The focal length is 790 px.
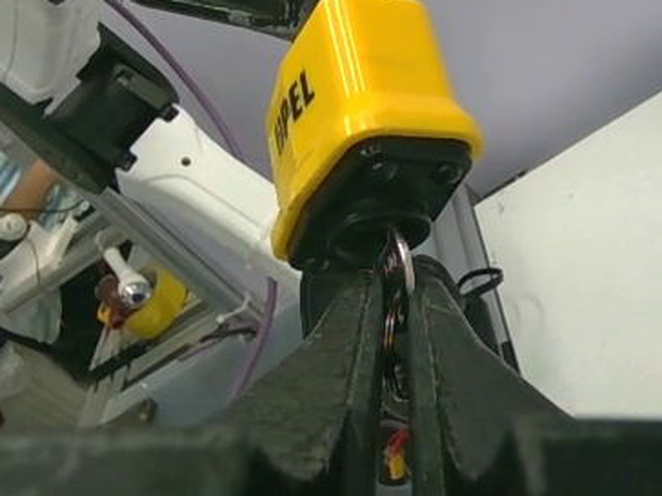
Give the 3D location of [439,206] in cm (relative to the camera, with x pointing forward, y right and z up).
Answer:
(14.3, 2.0, 0.8)

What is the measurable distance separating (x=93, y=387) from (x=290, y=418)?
41.46 inches

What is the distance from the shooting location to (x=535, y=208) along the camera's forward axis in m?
0.750

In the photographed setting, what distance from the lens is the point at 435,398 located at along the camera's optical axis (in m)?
0.092

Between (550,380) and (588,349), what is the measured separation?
0.038m

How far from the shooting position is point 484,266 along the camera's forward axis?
2.432 ft

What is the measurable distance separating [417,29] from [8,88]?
45.5 cm

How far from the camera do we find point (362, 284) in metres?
0.136

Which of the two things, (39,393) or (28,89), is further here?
(39,393)

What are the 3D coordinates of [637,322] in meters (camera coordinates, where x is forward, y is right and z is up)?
(0.582, 0.233, -0.057)

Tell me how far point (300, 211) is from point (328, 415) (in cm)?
6.5

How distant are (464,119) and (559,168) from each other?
2.193 ft

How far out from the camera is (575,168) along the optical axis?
2.456 feet

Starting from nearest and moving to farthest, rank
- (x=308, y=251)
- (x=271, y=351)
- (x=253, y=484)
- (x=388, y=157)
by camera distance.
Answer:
(x=253, y=484), (x=388, y=157), (x=308, y=251), (x=271, y=351)

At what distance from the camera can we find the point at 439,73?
5.39 inches

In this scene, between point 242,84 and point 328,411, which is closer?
point 328,411

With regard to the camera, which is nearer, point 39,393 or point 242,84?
point 242,84

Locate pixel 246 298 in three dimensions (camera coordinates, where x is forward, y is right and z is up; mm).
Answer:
(922, -93, -57)

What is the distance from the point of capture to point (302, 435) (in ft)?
0.254

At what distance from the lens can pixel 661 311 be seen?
57.3 cm

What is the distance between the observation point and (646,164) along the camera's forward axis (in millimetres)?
685

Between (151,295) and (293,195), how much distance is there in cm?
93.8

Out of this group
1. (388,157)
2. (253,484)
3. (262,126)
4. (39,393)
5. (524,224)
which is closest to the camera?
(253,484)
